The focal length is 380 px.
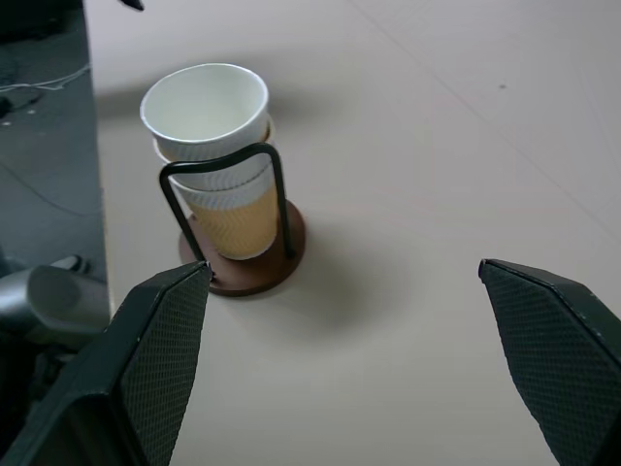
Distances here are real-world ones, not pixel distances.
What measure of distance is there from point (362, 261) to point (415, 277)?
0.042 meters

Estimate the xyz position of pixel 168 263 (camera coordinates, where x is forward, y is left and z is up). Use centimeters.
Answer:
(30.7, 10.9, -2.4)

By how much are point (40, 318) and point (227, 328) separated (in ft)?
0.934

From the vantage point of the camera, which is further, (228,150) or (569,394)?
(228,150)

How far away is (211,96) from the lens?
0.773ft

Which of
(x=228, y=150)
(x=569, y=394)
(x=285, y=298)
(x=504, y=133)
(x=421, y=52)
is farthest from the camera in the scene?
(x=421, y=52)

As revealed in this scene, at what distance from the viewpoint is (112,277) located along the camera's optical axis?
0.989 feet

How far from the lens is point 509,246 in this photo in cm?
30.5

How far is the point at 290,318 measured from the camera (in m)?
0.276

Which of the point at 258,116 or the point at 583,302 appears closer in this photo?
the point at 583,302

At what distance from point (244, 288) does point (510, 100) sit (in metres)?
0.358

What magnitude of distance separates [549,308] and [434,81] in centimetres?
43.1

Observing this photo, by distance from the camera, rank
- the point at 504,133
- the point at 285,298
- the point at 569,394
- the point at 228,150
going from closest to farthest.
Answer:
the point at 569,394, the point at 228,150, the point at 285,298, the point at 504,133

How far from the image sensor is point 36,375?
40.5 centimetres

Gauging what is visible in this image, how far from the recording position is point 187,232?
24.2 centimetres

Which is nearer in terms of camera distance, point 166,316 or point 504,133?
point 166,316

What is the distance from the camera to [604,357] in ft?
0.201

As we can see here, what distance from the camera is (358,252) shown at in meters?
0.305

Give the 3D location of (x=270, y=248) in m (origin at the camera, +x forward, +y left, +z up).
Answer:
(0.296, 0.027, -0.011)

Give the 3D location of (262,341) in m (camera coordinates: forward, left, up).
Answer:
(0.266, 0.029, -0.075)

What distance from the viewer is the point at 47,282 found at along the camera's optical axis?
445 millimetres

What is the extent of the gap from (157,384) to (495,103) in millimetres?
454
